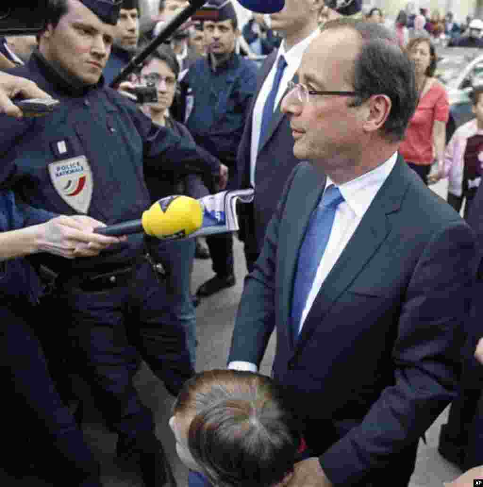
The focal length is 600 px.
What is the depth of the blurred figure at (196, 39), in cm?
596.9
